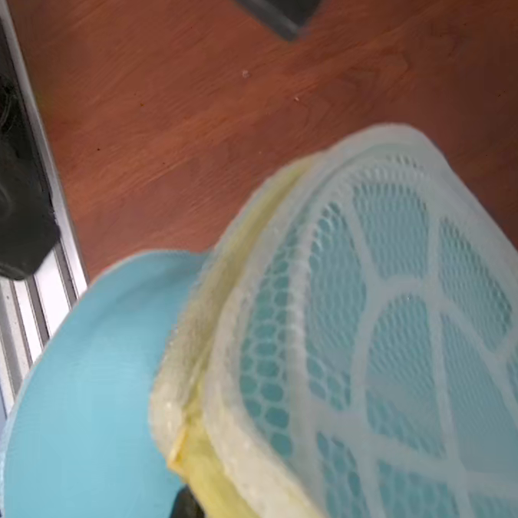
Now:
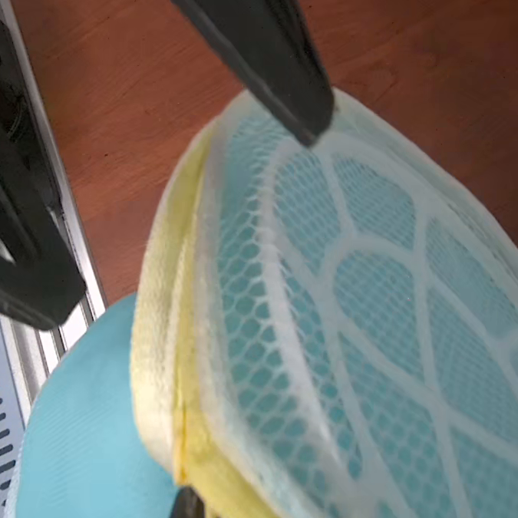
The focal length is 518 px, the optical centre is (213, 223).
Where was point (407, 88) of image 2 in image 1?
[422, 76]
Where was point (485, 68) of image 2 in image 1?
[510, 53]
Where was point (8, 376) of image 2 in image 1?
out of view
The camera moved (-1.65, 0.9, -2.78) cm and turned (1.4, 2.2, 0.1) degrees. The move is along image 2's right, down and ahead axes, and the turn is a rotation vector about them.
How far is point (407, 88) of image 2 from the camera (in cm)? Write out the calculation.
Same point in image 1: (422, 76)
Lens distortion: small, but non-square pixels can throw off triangulation
Depth by eye ≈ 38.2 cm
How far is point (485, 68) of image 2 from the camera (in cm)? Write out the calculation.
Same point in image 1: (510, 53)
Lens distortion: small, but non-square pixels can throw off triangulation
Depth by eye ≈ 37.1 cm
